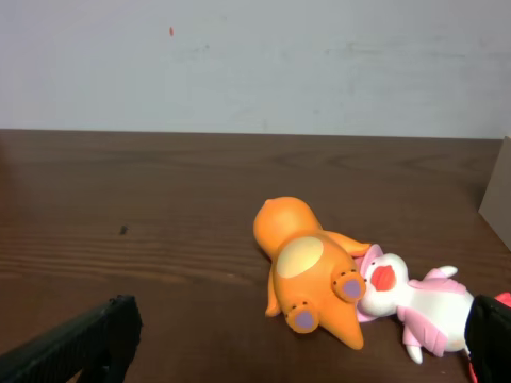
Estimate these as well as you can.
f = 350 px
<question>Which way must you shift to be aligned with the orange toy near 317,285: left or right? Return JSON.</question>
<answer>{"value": "right"}</answer>
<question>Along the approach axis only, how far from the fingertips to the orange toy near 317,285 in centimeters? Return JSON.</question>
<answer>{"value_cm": 12}</answer>
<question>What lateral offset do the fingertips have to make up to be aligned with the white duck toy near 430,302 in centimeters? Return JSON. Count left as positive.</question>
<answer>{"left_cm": -10}</answer>
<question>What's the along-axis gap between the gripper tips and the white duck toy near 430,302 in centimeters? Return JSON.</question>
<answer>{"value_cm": 12}</answer>
